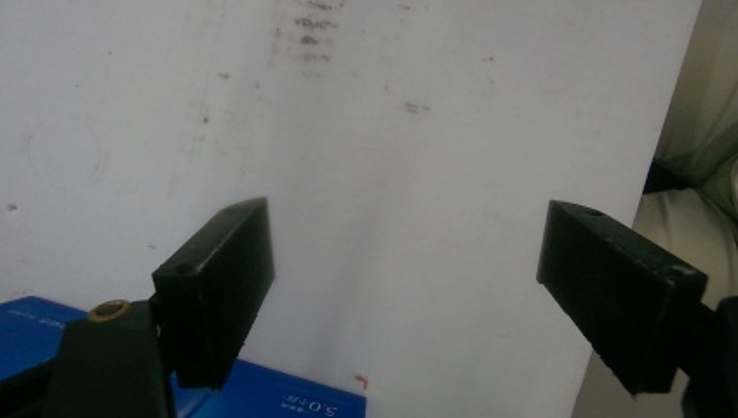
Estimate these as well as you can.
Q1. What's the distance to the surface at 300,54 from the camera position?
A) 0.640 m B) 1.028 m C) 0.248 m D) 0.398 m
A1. C

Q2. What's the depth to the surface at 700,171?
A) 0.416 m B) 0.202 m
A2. A

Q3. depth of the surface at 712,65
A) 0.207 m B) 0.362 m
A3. B

